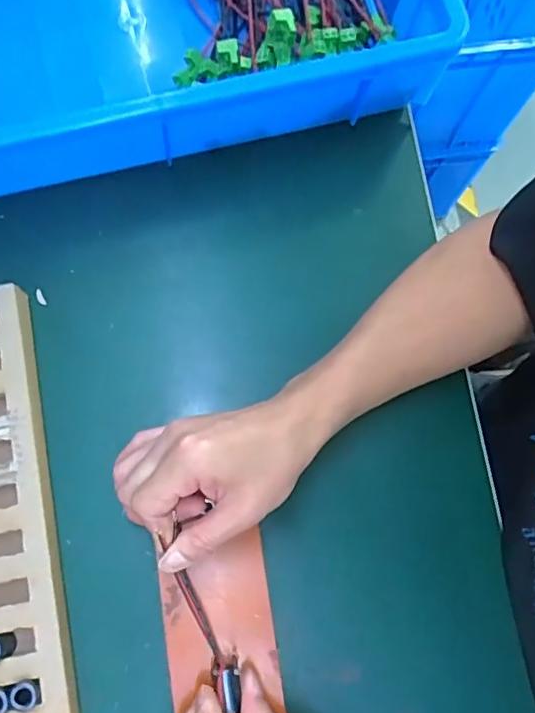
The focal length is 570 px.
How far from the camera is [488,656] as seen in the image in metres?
0.384

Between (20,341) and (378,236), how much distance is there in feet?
0.910

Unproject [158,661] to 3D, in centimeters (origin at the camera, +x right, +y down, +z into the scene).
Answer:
(-7.4, 20.8, 35.0)

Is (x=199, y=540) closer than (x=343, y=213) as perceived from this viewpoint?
Yes

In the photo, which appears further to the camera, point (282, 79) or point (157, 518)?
point (282, 79)

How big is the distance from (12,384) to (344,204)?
0.283 m

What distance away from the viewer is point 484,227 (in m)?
0.405

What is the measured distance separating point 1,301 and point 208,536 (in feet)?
0.726

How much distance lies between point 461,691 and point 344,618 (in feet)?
0.306

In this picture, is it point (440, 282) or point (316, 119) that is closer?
point (440, 282)

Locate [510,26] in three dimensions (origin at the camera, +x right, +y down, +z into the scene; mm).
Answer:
(373, -497, 1007)

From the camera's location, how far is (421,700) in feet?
1.198

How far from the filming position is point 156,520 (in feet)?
1.074

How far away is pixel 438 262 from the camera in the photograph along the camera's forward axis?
15.68 inches

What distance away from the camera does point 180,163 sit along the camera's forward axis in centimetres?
46.2

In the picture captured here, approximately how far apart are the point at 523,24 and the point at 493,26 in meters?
0.060

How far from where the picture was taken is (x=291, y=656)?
14.18 inches

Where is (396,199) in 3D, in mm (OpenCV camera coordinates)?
(97, -113, 469)

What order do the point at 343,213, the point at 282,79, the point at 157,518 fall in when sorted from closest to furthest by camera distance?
the point at 157,518
the point at 282,79
the point at 343,213

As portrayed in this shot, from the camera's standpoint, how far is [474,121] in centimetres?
100.7

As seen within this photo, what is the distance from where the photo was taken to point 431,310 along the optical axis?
0.386m

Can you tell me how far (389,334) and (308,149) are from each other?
0.610ft

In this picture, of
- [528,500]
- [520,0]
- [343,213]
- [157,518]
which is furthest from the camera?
[520,0]
